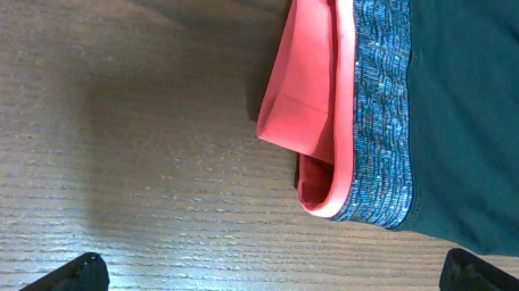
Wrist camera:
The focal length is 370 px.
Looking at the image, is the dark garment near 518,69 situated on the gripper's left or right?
right
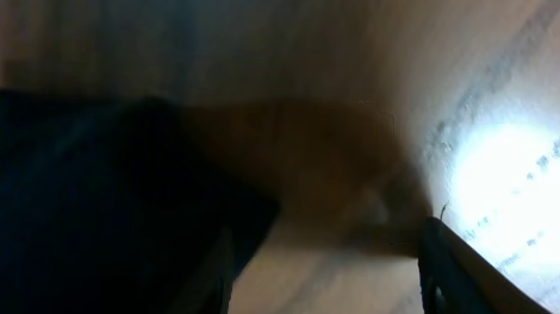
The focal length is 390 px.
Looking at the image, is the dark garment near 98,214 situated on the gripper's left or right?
left
